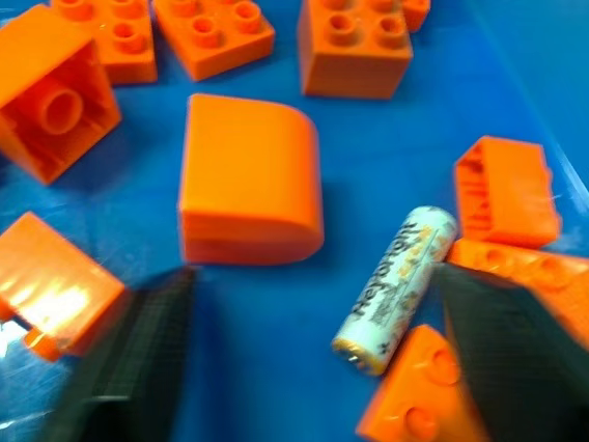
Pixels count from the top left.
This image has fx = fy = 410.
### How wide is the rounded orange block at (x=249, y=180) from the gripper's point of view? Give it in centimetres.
Around 3.3 cm.

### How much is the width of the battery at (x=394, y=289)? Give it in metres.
Around 0.014 m.

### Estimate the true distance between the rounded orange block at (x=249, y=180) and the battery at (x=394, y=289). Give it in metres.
Around 0.046 m.

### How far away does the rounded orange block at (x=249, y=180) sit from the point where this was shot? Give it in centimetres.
Around 9.1 cm.

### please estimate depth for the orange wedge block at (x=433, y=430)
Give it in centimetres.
Around 9.1 cm.

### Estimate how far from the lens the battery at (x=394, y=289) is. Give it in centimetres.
Around 10.2 cm.

